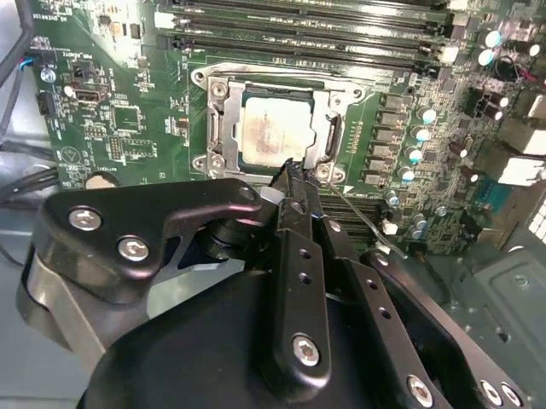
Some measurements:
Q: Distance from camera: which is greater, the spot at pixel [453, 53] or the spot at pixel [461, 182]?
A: spot at pixel [461, 182]
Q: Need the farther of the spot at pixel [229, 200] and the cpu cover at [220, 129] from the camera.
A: cpu cover at [220, 129]
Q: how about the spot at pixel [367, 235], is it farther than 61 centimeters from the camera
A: No
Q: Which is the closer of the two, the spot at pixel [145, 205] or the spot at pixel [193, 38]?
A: spot at pixel [145, 205]
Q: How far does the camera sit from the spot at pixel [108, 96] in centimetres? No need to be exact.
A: 20
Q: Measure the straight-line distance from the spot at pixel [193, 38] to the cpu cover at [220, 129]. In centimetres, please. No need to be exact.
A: 5
